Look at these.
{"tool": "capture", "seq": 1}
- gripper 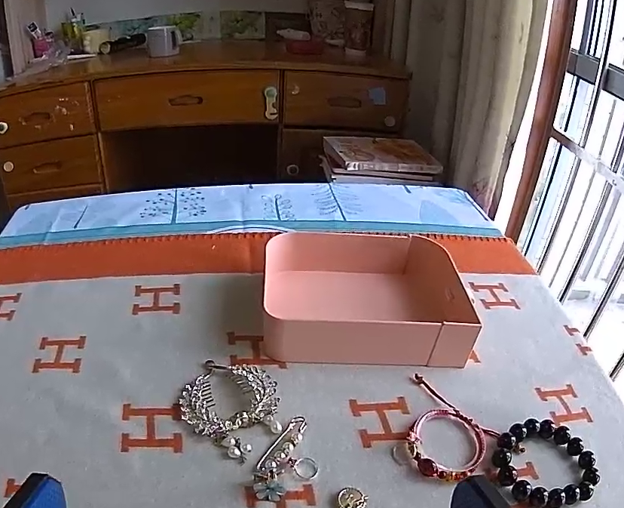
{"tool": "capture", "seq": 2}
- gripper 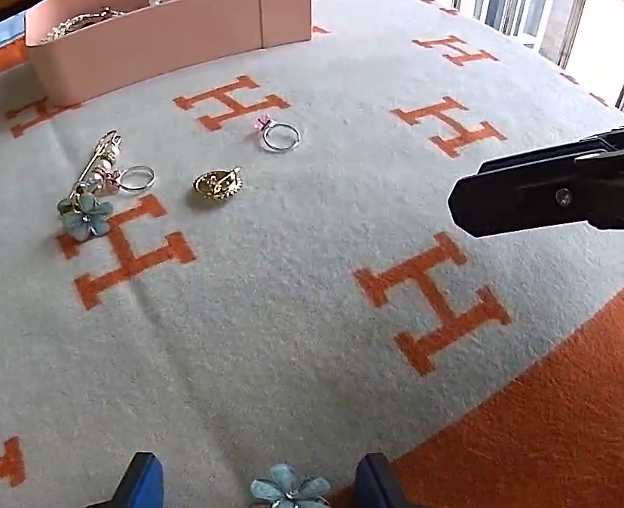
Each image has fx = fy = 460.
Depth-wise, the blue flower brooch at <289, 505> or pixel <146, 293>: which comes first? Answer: The blue flower brooch at <289, 505>
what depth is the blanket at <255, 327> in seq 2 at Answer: 15 cm
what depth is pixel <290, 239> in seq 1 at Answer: 45 cm
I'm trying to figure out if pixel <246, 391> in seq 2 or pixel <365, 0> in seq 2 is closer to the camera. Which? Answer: Pixel <246, 391> in seq 2
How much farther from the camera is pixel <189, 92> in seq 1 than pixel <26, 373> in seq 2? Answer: 100 cm
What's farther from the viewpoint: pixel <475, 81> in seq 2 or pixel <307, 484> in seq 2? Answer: Pixel <475, 81> in seq 2
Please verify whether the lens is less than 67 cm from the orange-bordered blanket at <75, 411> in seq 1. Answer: Yep
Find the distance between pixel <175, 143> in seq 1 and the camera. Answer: 144 cm
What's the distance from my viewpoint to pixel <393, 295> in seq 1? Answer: 45 cm
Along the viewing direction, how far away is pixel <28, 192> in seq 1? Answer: 119 cm
